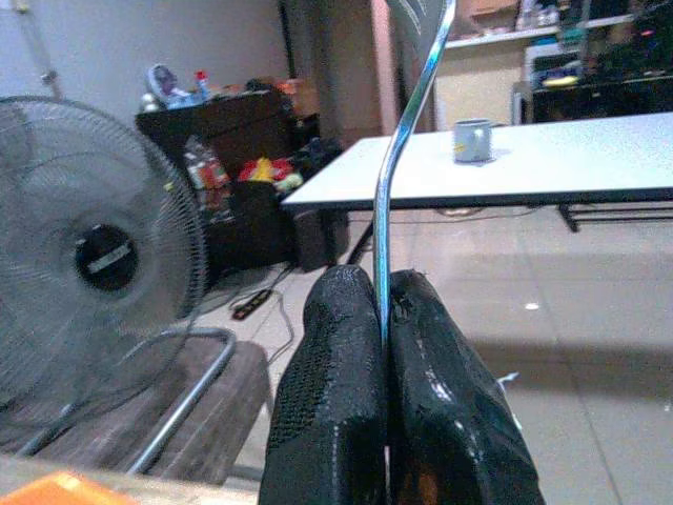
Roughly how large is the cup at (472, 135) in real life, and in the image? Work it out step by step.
Physical size ≈ 8.2 cm
Opposite edges: (472, 119), (472, 161)
Size in pixels = 161 - 119 = 42 px
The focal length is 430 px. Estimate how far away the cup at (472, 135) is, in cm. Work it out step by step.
Distance = focal length * physical size / size in pixels = 430 * 8.2 / 42 = 84.0 cm
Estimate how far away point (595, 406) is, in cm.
103.4
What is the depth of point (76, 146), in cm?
57.9
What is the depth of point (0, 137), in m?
0.52
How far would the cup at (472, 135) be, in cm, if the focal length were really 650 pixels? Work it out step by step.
Distance = focal length * physical size / size in pixels = 650 * 8.2 / 42 = 126.9 cm
